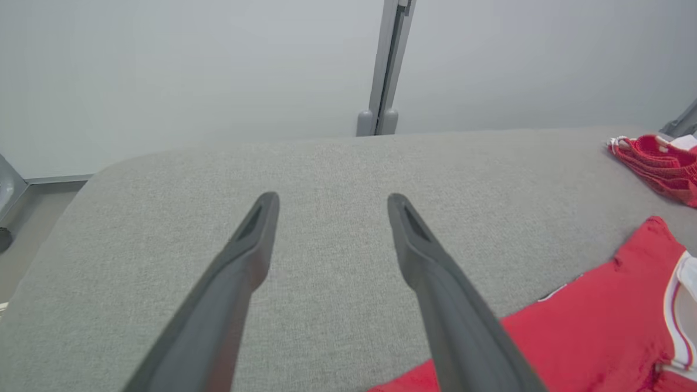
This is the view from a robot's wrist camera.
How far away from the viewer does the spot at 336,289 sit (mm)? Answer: ~286 millimeters
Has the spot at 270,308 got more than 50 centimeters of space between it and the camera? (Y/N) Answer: N
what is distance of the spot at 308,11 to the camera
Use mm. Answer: ~565 millimeters
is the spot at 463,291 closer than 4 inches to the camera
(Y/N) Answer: Y
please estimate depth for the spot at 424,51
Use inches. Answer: ~26.3 inches
